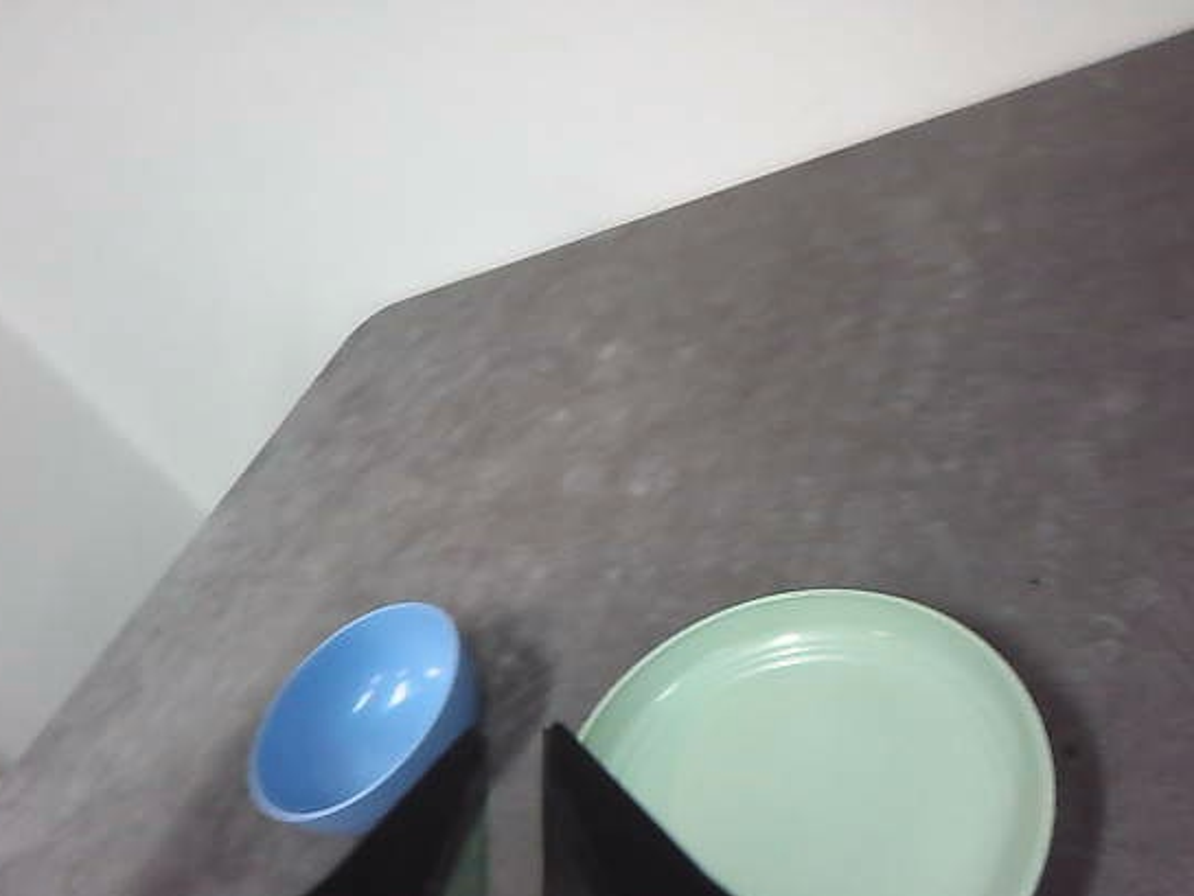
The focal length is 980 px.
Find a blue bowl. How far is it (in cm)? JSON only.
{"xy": [373, 706], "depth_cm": 57.4}
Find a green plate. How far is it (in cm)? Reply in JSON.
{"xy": [840, 754], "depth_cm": 40.0}
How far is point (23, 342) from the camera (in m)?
1.421
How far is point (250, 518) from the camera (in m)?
0.891
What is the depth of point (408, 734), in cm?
55.7
